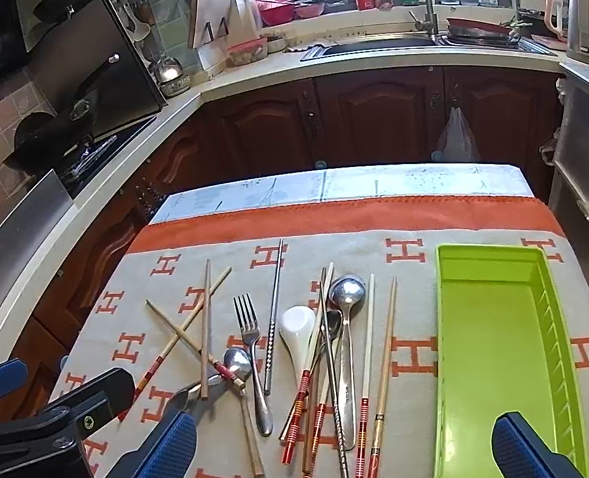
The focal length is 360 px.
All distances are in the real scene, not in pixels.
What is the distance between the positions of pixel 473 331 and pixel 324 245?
0.716 feet

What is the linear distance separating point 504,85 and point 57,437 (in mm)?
1151

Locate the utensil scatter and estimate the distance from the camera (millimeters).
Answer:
[304, 360], 327 millimeters

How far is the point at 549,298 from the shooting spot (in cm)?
27.5

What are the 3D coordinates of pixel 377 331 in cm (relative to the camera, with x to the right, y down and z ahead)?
(8.2, 9.0, 34.1)

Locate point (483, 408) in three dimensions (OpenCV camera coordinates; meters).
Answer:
(0.158, 0.138, 0.247)

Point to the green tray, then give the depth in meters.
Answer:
(498, 383), 0.259 meters

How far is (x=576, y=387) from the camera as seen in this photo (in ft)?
0.631

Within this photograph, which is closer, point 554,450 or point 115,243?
point 554,450

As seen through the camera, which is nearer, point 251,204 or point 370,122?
point 251,204

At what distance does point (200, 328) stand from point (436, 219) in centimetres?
32.9

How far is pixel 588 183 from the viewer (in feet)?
2.300

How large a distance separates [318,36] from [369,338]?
4.639 ft

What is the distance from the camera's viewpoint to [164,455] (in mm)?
84

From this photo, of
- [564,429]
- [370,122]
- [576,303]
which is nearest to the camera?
[564,429]

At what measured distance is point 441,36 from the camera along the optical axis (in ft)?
3.676

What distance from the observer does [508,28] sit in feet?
2.983

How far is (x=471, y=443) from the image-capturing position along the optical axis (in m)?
0.227

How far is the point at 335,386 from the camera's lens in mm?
302
